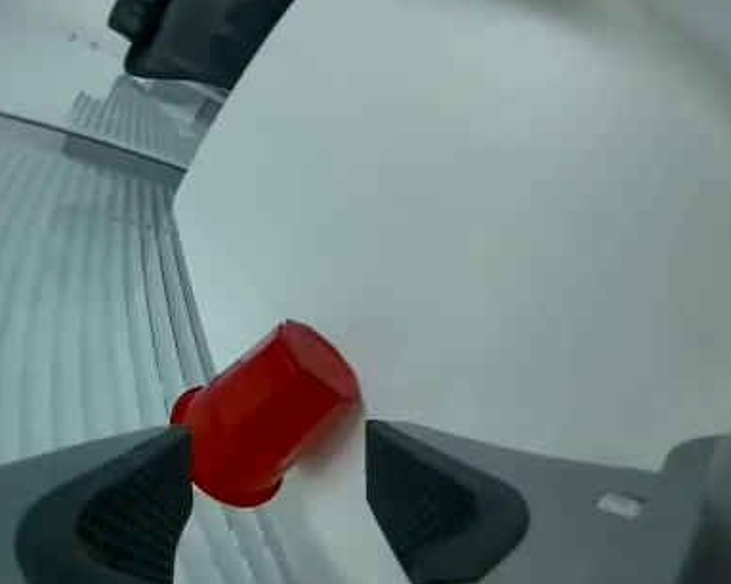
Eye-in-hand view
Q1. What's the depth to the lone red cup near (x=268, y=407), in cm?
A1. 10.6 cm

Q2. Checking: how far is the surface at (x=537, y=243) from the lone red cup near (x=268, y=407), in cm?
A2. 12.2 cm

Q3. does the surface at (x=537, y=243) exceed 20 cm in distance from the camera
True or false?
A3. false

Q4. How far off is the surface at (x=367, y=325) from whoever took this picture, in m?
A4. 0.141 m

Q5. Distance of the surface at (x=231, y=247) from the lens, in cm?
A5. 21.6 cm

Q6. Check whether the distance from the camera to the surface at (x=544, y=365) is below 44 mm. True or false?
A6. false

